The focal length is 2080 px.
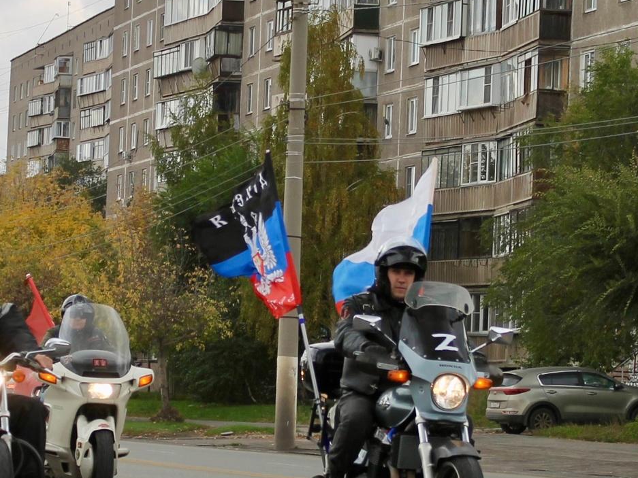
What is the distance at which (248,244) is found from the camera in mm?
31693

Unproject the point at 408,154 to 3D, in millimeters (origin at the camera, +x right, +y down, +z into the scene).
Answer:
(3074, -2933, 71757)

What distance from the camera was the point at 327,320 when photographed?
210 feet

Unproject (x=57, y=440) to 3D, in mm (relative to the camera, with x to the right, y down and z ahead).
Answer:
(-2215, 1713, 17529)

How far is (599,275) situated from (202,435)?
9.02 metres

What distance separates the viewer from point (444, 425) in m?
11.1

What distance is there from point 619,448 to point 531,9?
27.5 meters

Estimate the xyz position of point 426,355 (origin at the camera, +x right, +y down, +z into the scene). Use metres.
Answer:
(0.57, 0.62, 11.10)

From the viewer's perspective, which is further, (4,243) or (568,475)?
(4,243)

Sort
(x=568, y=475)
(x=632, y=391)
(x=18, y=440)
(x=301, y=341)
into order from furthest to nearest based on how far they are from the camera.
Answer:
(x=632, y=391)
(x=301, y=341)
(x=568, y=475)
(x=18, y=440)

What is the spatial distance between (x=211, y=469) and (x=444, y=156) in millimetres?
43179

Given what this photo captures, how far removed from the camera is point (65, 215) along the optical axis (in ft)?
259

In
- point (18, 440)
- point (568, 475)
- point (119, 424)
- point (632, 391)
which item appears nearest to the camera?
point (18, 440)

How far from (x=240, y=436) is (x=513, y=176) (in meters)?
23.0

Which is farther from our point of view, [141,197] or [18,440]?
[141,197]

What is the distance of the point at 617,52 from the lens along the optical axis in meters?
54.2

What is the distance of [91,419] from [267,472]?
21.7 ft

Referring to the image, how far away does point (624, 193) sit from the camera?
39096 mm

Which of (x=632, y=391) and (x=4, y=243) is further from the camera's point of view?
(x=4, y=243)

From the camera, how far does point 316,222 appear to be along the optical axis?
210ft

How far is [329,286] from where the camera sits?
65311 mm

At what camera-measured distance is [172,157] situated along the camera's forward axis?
257 ft

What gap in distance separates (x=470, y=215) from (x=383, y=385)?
53.9 meters
